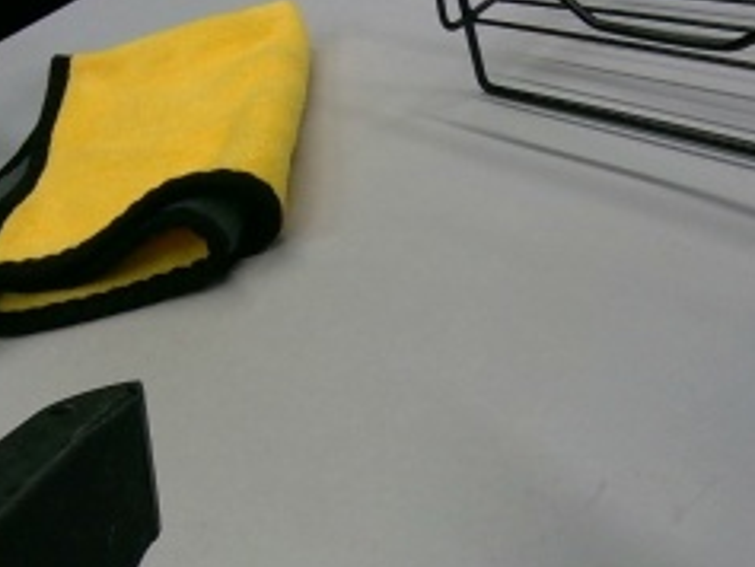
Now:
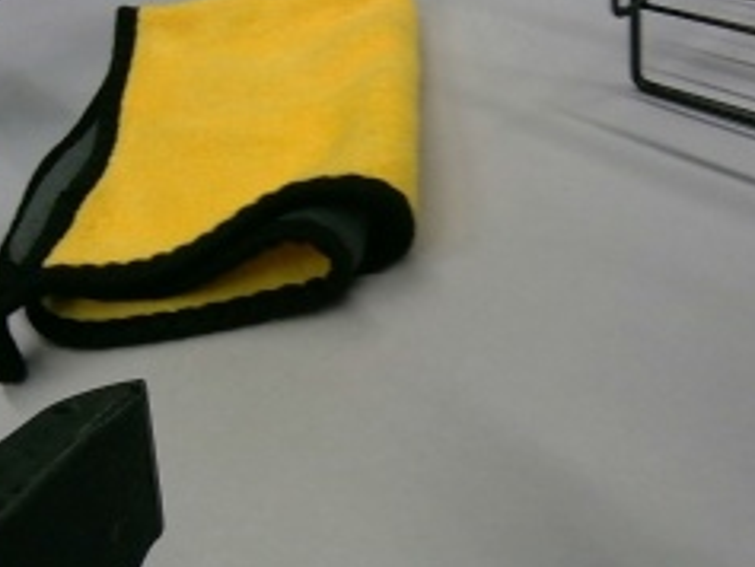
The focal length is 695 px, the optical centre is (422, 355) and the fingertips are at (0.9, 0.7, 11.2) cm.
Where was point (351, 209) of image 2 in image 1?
[225, 199]
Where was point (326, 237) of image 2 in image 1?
[203, 222]
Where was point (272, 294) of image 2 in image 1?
[164, 277]
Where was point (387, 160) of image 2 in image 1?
[254, 157]
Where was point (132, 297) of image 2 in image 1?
[48, 288]
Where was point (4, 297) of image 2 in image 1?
out of view
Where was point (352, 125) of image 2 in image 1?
[233, 133]
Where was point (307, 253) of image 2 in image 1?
[189, 238]
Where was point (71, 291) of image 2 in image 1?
out of view
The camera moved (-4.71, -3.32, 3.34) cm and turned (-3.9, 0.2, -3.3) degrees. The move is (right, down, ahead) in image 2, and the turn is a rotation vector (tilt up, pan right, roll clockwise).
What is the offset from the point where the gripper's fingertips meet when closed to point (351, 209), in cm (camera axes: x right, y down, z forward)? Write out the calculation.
Match in image 1: (225, 199)
Lens distortion: small
With the camera's turn undone = (225, 199) rotated by (3.9, -0.2, 3.3) degrees = (230, 137)
Parallax in x = 230 - 351 = -121 px
Pixels from centre = 230 - 422 = -192 px
Depth = (focal length · move right - pixels from centre · move ahead) / parallax = (695 · (-4.71) - (-192) · 3.34) / (-121) = (-3273.45 - (-641.28)) / (-121) = -2632.17 / (-121) = 21.8 cm
Right of the camera = (x - centre x) · depth / focal length = (351 - 422) · 21.8 / 695 = -2.2 cm
Down from the camera = (y - centre y) · depth / focal length = (209 - 355) · 21.8 / 695 = -4.6 cm
From the fingertips = (right, down, depth) - fingertips = (-2.2, -4.6, 21.8) - (0.9, 0.7, 11.2) = (-3.1, -5.3, 10.6) cm
Is that point where the fingertips would close? no
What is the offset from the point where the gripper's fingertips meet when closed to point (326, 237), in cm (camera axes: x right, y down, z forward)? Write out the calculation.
Match in image 1: (203, 222)
Lens distortion: small
With the camera's turn undone = (203, 222) rotated by (3.9, -0.2, 3.3) degrees = (206, 159)
Parallax in x = 206 - 326 = -120 px
Pixels from centre = 206 - 422 = -216 px
Depth = (focal length · move right - pixels from centre · move ahead) / parallax = (695 · (-4.71) - (-216) · 3.34) / (-120) = (-3273.45 - (-721.44)) / (-120) = -2552.01 / (-120) = 21.3 cm
Right of the camera = (x - centre x) · depth / focal length = (326 - 422) · 21.3 / 695 = -2.9 cm
Down from the camera = (y - centre y) · depth / focal length = (237 - 355) · 21.3 / 695 = -3.6 cm
From the fingertips = (right, down, depth) - fingertips = (-2.9, -3.6, 21.3) - (0.9, 0.7, 11.2) = (-3.8, -4.3, 10.1) cm
Is that point where the fingertips would close? no
